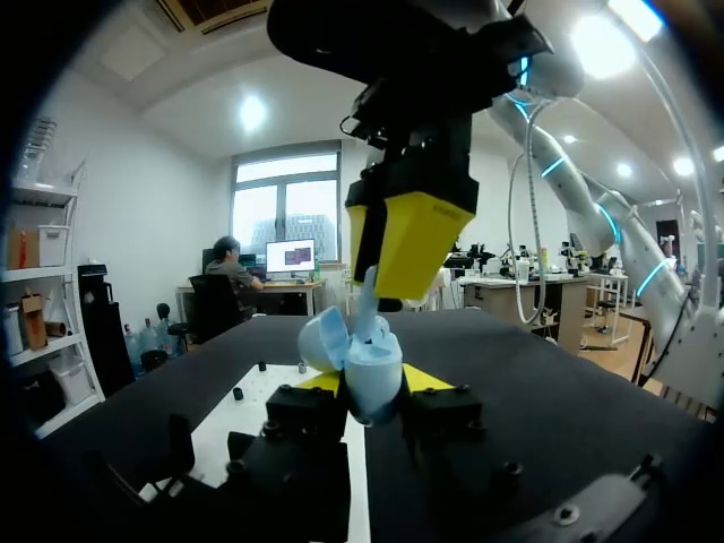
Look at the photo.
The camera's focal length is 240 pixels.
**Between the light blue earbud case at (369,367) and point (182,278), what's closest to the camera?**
the light blue earbud case at (369,367)

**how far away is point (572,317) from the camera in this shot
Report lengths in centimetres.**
about 131.4cm

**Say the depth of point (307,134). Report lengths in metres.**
about 2.372m

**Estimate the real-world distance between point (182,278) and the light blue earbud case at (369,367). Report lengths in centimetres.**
about 289.7cm

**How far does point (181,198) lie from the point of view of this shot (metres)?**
about 1.961m

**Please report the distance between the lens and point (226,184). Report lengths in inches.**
about 108.9in

